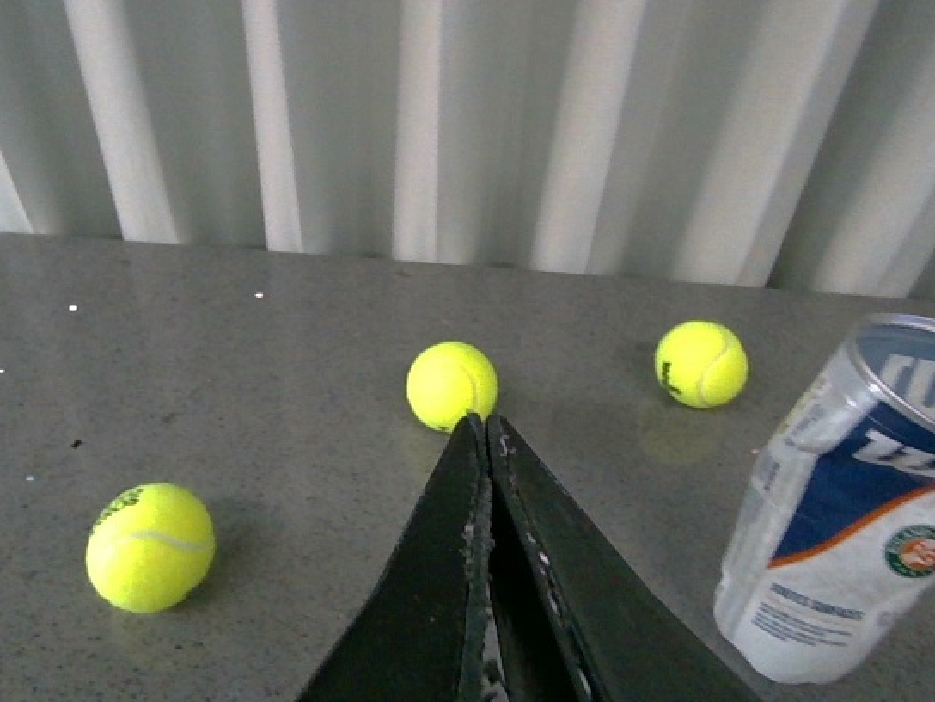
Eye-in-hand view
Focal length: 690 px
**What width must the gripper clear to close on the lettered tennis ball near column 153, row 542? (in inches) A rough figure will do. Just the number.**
3

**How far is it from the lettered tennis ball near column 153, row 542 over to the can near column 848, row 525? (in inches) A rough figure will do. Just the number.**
13

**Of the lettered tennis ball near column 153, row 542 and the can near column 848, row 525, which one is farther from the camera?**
lettered tennis ball

